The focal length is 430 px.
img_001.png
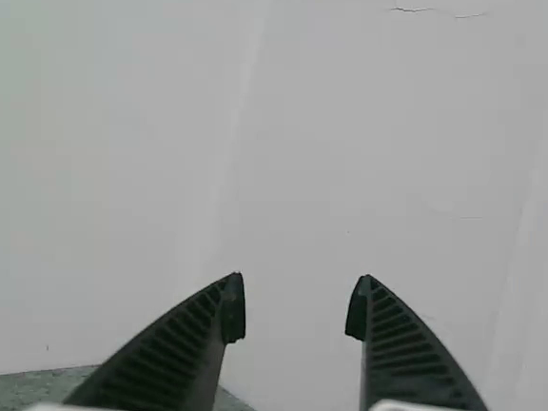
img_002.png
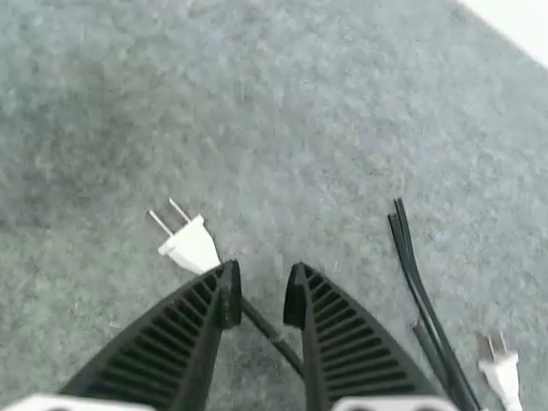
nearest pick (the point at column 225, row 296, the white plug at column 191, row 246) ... point at column 225, row 296
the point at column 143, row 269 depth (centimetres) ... 19.5
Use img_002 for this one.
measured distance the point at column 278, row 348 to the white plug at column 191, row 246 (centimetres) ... 6.5
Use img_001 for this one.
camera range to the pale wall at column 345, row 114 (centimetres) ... 48.3
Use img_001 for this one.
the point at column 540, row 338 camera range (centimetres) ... 35.3
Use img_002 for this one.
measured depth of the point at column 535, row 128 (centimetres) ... 38.6
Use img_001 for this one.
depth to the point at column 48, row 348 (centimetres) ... 50.4
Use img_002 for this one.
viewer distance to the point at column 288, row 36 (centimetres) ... 29.2
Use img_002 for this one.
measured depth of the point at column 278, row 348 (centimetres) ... 20.9
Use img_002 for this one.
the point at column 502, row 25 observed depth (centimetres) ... 42.0
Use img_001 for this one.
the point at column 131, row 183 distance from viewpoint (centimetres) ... 53.8
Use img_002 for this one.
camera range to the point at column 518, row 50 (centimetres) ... 42.7
